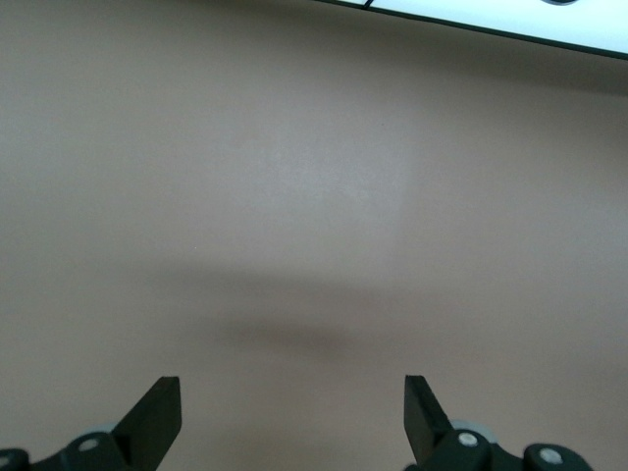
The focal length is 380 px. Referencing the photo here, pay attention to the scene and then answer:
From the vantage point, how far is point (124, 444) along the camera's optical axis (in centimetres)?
11.2

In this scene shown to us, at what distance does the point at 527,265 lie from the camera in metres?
0.542

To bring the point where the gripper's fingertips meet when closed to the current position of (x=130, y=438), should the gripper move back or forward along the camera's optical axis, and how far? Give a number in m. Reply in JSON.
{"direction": "back", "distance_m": 0.050}

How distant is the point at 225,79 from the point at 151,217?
21.0 centimetres

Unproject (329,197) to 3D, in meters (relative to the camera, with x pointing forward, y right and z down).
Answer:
(0.523, 0.017, -0.058)

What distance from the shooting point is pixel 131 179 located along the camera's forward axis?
0.510 m

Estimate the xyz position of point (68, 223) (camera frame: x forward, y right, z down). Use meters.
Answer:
(0.510, -0.336, -0.022)

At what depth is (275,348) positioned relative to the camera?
534mm

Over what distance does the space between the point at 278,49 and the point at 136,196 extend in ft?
0.900

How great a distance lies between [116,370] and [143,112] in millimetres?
356

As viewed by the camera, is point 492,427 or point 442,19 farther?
point 492,427

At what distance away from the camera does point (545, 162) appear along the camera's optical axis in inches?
21.01

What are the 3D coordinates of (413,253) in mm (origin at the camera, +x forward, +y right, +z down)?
(533, 135, 19)

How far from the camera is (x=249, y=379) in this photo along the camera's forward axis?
0.535 metres

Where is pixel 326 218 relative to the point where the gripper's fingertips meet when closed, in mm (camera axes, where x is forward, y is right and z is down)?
(361, 23, -92)

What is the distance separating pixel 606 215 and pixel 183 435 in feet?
2.243

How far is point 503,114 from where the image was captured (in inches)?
20.73

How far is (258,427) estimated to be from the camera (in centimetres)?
54.0

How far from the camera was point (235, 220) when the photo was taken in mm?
519

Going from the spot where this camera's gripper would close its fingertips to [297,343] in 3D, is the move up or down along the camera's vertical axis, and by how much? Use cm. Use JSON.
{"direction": "down", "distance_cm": 8.4}

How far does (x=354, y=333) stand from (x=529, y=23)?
1.605 feet

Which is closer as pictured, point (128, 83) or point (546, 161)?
point (128, 83)

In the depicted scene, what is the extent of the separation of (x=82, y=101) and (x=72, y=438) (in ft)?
1.519

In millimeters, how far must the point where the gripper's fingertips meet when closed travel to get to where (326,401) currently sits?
414

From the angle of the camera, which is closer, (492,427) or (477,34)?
(477,34)
